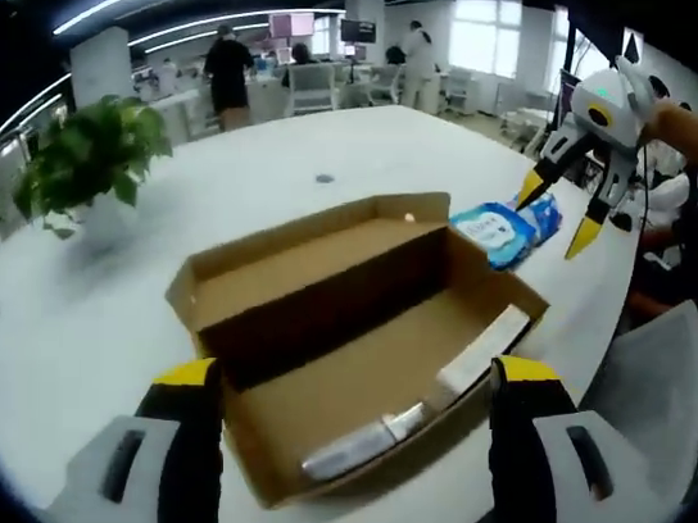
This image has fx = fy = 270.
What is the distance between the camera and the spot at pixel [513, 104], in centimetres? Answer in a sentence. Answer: Measured from the camera, the spot at pixel [513, 104] is 352.6 cm away.
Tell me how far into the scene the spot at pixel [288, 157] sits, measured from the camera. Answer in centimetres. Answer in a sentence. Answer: Along the camera's viewing axis, the spot at pixel [288, 157] is 66.1 cm out.
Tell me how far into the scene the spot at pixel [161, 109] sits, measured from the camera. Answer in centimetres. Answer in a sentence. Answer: The camera is separated from the spot at pixel [161, 109] by 199.8 cm.
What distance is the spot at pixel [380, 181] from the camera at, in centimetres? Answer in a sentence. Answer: From the look of it, the spot at pixel [380, 181] is 56.0 cm from the camera.
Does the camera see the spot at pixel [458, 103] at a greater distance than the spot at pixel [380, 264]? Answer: Yes
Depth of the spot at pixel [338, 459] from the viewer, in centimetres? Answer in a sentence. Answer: Seen from the camera, the spot at pixel [338, 459] lies at a depth of 17.6 cm.
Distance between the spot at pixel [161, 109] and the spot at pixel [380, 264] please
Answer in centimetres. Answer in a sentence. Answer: distance from the spot at pixel [161, 109] to the spot at pixel [380, 264] is roughly 308.0 cm
